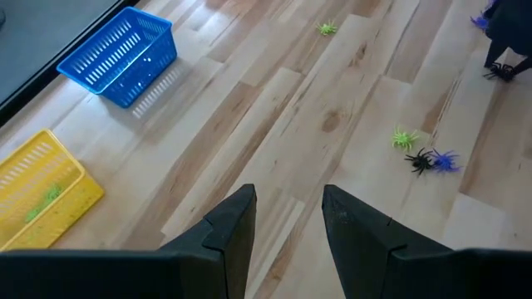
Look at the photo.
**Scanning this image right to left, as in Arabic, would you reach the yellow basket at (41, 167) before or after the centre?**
after

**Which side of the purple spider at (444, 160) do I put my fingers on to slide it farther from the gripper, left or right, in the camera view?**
left

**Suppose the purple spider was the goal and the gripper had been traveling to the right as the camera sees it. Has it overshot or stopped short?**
stopped short

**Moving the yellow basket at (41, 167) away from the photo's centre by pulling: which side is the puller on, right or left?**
left

